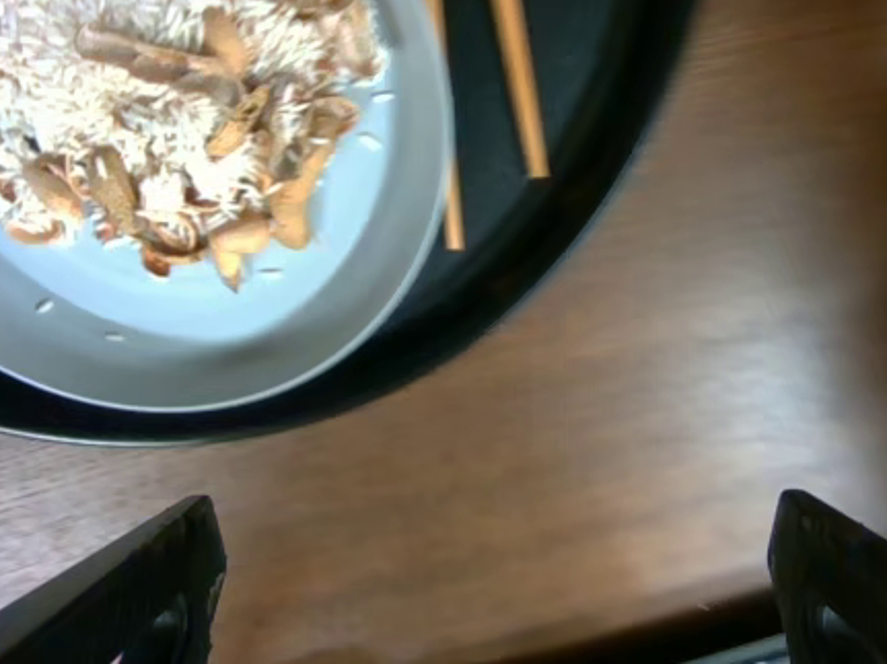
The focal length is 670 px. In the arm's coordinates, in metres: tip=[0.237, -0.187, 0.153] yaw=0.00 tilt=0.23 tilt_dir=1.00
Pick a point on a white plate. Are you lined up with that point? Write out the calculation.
White plate: pixel (136, 344)
Where the gripper would land: (446, 276)
Gap right in the picture: about -0.110 m
Gap up in the picture: about -0.021 m
Picture right, in the arm's axes = (cos(yaw), sin(yaw)) = (cos(0.00), sin(0.00)) = (1.000, 0.000)
Picture up, in the arm's axes = (-sin(yaw), cos(yaw)) = (0.000, 1.000)
Move = gap right * picture right + gap up * picture up = -0.110 * (1.000, 0.000) + (-0.021) * (0.000, 1.000) = (-0.110, -0.021) m
New position = tip + move = (0.237, -0.187) + (-0.110, -0.021) = (0.127, -0.208) m
Distance to move = sqrt((-0.110)^2 + (-0.021)^2) = 0.112 m
Lined up (within 0.02 m)? 0.112 >= 0.02, so no
